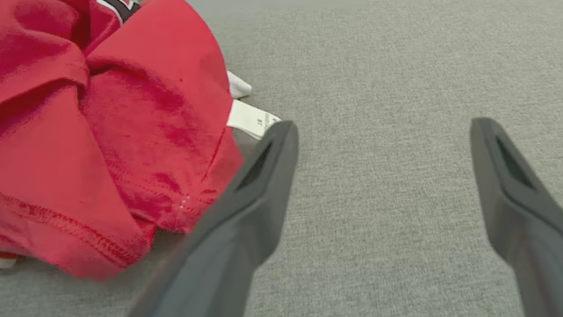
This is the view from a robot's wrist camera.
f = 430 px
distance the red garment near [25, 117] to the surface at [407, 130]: 202 mm.
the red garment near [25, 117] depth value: 226 mm.
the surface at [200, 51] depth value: 259 mm.
